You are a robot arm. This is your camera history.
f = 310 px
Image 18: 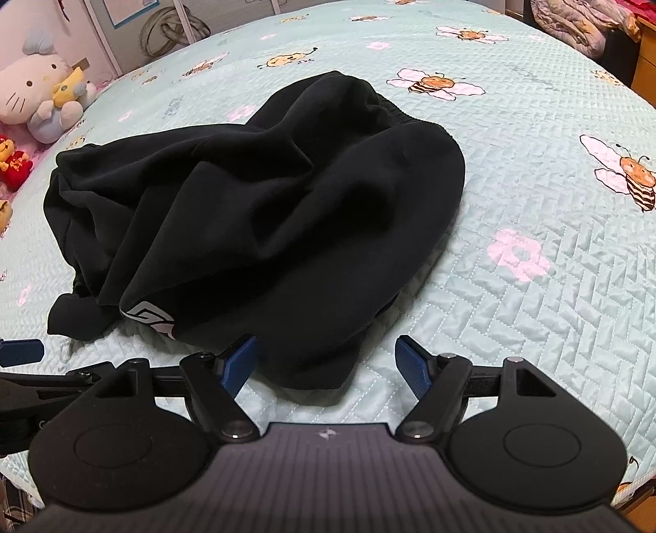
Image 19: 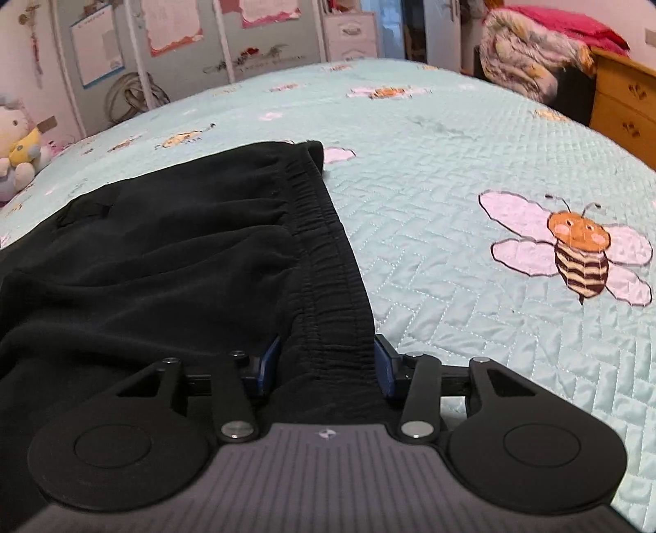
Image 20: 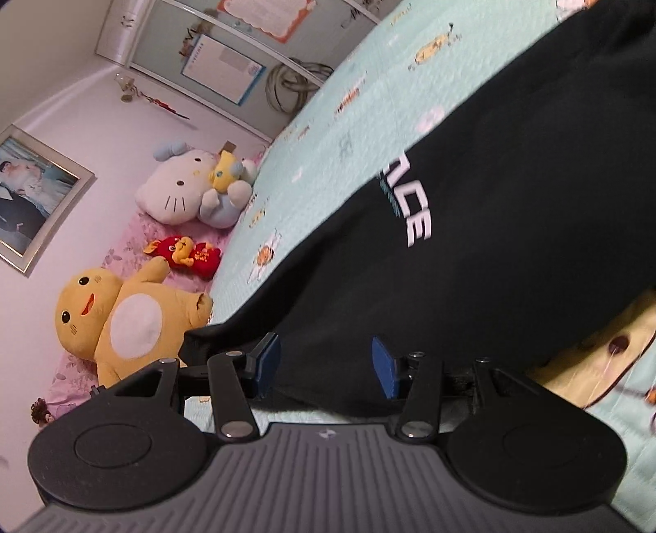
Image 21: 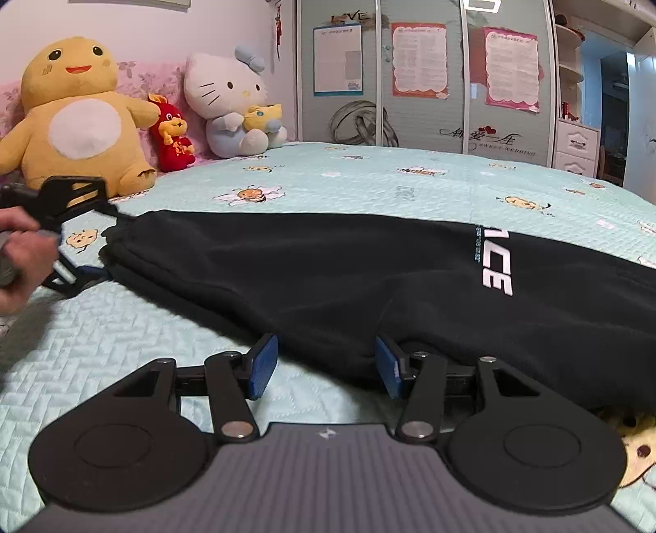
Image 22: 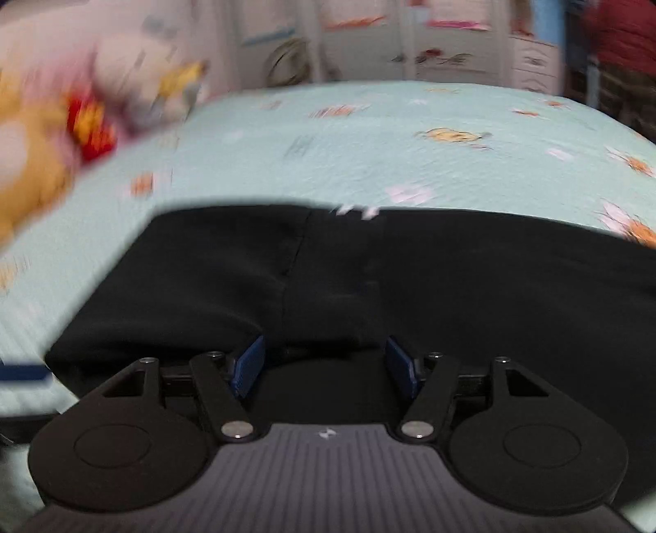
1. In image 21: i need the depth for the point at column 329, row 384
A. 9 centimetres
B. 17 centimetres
B
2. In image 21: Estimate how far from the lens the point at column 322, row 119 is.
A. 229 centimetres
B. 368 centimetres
A
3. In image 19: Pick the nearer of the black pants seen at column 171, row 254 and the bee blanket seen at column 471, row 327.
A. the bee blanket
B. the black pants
A
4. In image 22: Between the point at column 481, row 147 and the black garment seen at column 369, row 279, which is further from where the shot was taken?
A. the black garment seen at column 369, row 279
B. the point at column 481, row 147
B
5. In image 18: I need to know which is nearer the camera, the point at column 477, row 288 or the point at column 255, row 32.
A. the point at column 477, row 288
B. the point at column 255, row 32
A
